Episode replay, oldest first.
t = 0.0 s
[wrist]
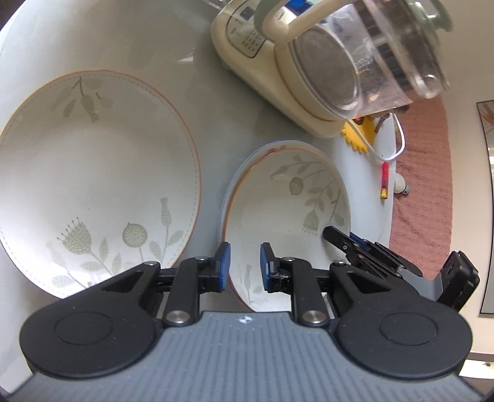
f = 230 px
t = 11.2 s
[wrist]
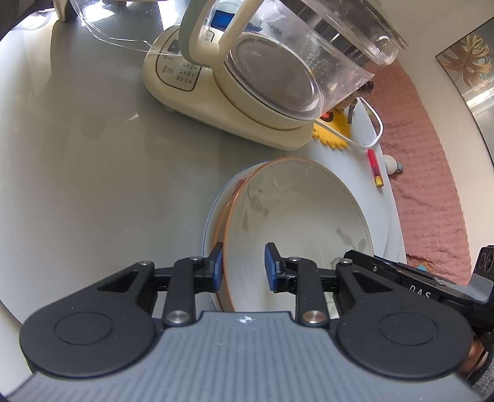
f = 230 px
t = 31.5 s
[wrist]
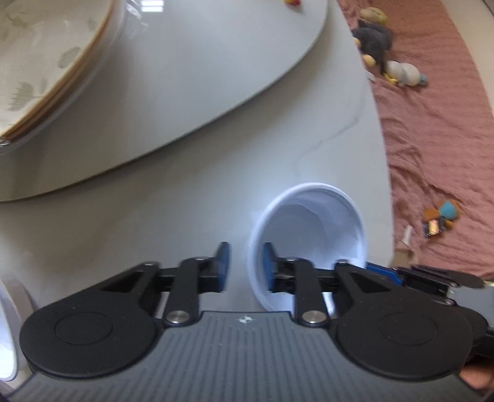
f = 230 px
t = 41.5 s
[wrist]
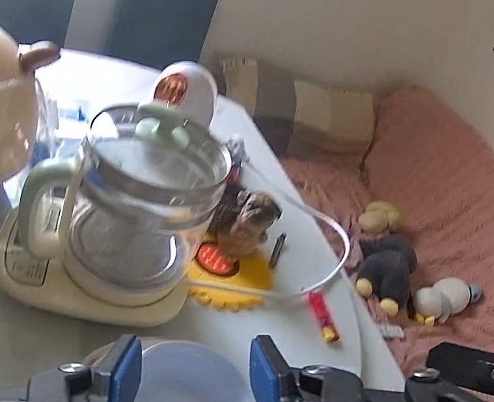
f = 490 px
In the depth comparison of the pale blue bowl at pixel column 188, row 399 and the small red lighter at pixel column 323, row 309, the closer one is the pale blue bowl.
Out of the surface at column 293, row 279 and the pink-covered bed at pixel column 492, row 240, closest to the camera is the surface at column 293, row 279.
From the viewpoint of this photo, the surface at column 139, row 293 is 50.9cm away.
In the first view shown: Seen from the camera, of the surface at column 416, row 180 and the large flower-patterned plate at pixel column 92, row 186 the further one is the surface at column 416, row 180.
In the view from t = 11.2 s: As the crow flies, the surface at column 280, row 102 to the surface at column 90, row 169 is 19.8cm.
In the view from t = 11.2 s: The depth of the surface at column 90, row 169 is 17.4cm.
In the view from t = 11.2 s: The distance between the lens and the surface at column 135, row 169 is 19.6cm.
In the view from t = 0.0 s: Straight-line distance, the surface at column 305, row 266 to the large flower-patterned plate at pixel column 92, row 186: 17.6cm.
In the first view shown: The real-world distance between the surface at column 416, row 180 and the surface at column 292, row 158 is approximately 143.7cm.
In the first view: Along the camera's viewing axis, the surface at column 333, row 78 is 24.1cm out.
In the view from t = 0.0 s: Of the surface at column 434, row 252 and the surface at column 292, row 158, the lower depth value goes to the surface at column 292, row 158.
